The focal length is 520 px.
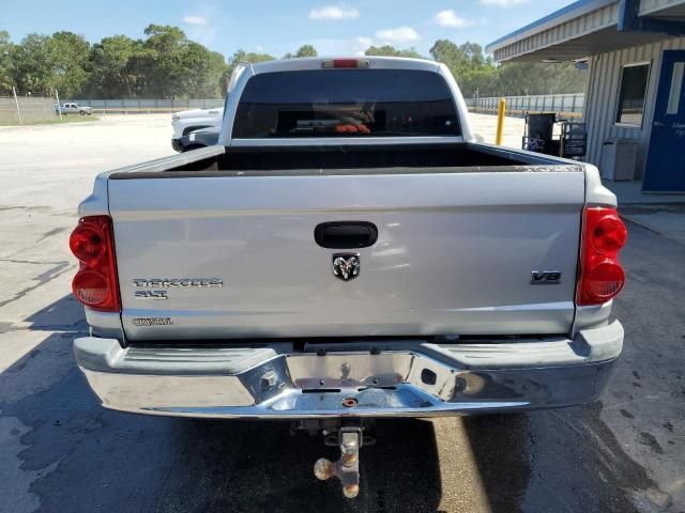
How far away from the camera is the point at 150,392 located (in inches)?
84.9

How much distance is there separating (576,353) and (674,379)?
2.13 metres

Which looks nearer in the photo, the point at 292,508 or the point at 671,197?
the point at 292,508

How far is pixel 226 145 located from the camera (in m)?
3.96

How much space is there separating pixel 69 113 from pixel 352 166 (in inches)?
2824

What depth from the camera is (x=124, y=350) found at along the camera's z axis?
223 cm

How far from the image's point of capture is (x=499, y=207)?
6.90 feet

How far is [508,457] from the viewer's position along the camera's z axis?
2932 millimetres

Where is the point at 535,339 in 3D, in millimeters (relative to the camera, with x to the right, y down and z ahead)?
(845, 363, 2285)

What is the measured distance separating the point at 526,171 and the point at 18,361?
4041mm

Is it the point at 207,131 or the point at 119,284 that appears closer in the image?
the point at 119,284

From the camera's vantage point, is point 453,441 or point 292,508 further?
point 453,441

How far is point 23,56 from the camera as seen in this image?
76.2 metres

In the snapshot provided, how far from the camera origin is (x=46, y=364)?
13.3 feet

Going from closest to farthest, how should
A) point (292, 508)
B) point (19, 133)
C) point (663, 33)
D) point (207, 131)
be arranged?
point (292, 508)
point (663, 33)
point (207, 131)
point (19, 133)

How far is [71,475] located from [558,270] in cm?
270

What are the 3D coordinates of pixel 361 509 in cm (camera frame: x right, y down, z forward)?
(9, 124, 255)

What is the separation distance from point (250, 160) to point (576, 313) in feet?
8.52

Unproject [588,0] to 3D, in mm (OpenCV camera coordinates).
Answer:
(4644, -4847, 9875)

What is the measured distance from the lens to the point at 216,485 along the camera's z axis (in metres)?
2.72

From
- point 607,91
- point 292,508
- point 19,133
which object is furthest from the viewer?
point 19,133

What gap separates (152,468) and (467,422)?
1.88 m

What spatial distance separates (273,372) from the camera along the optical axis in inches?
85.1
